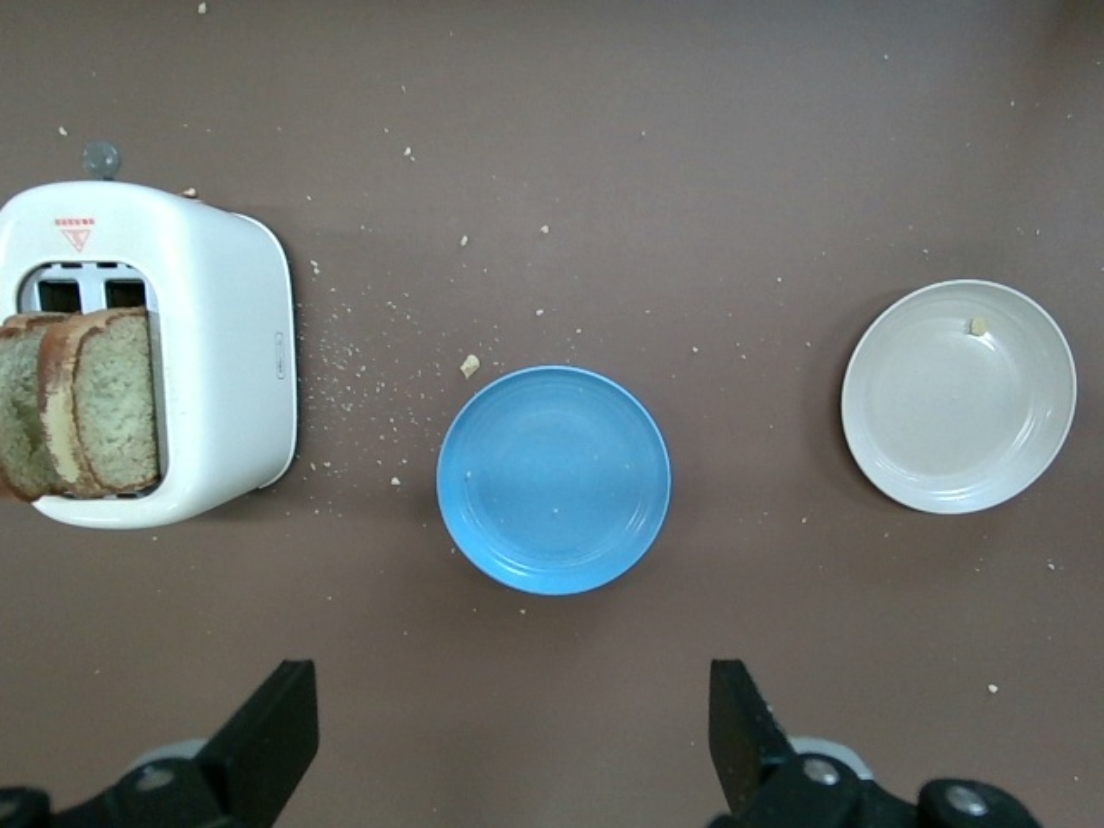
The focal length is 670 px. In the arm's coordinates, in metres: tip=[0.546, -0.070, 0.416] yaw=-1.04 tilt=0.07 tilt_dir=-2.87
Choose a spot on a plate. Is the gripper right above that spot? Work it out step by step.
Plate: at (554, 466)
Where the gripper would land: (554, 420)
Offset right in the picture ≈ -0.001 m
Offset up in the picture ≈ -0.041 m
Picture right, in the arm's axes = (cos(yaw), sin(yaw)) = (cos(-1.04), sin(-1.04)) = (0.506, -0.862)
Picture up, in the arm's axes = (-sin(yaw), cos(yaw)) = (0.862, 0.506)
Move = offset right × picture right + offset up × picture up = -0.001 × (0.506, -0.862) + (-0.041) × (0.862, 0.506) = (-0.036, -0.020) m
Target = tip + move = (0.546, -0.070) + (-0.036, -0.020) = (0.510, -0.090) m
Distance to move = √((-0.036)² + (-0.020)²) = 0.041 m
Lined up (within 0.02 m)? 0.041 ≥ 0.02, so no
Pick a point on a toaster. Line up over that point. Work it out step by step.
Toaster: at (87, 245)
Where the gripper would land: (554, 420)
Offset right in the picture ≈ -0.281 m
Offset up in the picture ≈ 0.137 m
Picture right, in the arm's axes = (cos(yaw), sin(yaw)) = (cos(-1.04), sin(-1.04)) = (0.506, -0.862)
Picture up, in the arm's axes = (-sin(yaw), cos(yaw)) = (0.862, 0.506)
Move = offset right × picture right + offset up × picture up = -0.281 × (0.506, -0.862) + 0.137 × (0.862, 0.506) = (-0.024, 0.312) m
Target = tip + move = (0.546, -0.070) + (-0.024, 0.312) = (0.522, 0.242) m
Distance to move = √((-0.024)² + 0.312²) = 0.313 m
Lined up before moving (within 0.02 m)? 0.313 ≥ 0.02, so no
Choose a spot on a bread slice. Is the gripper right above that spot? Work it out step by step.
Bread slice: at (97, 414)
Where the gripper would land: (554, 420)
Offset right in the picture ≈ -0.255 m
Offset up in the picture ≈ 0.038 m
Picture right, in the arm's axes = (cos(yaw), sin(yaw)) = (cos(-1.04), sin(-1.04)) = (0.506, -0.862)
Picture up, in the arm's axes = (-sin(yaw), cos(yaw)) = (0.862, 0.506)
Move = offset right × picture right + offset up × picture up = -0.255 × (0.506, -0.862) + 0.038 × (0.862, 0.506) = (-0.096, 0.239) m
Target = tip + move = (0.546, -0.070) + (-0.096, 0.239) = (0.450, 0.169) m
Distance to move = √((-0.096)² + 0.239²) = 0.258 m
Lined up (within 0.02 m)? 0.258 ≥ 0.02, so no
